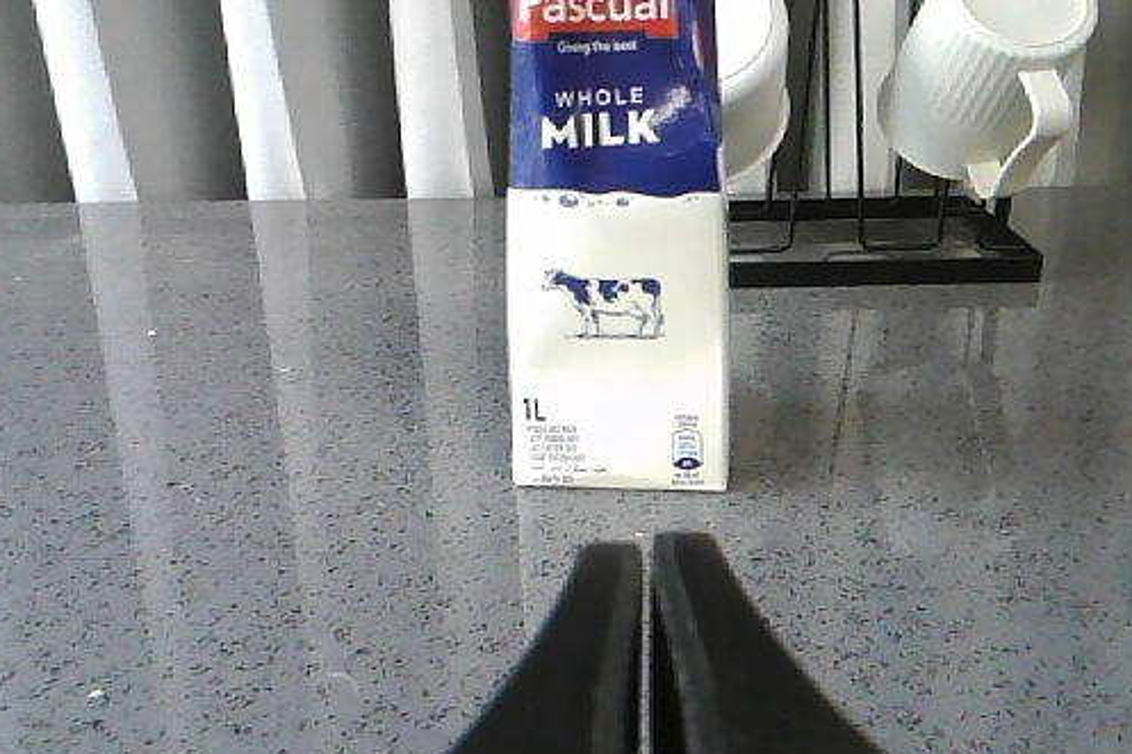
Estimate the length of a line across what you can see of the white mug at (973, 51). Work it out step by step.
True size ≈ 8.5 cm
Edge pixels: (913, 21), (1070, 100)
Size in the image = sqrt((1070 - 913)^2 + (100 - 21)^2) = 176 px
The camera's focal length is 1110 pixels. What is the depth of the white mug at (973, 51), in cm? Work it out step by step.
Depth = focal length * true size / size in the image = 1110 * 8.5 / 176 = 53.6 cm
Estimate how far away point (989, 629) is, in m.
0.32
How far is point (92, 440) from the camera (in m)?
0.44
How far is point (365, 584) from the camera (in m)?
0.35
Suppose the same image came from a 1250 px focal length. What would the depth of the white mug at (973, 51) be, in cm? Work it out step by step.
Depth = focal length * true size / size in the image = 1250 * 8.5 / 176 = 60.4 cm
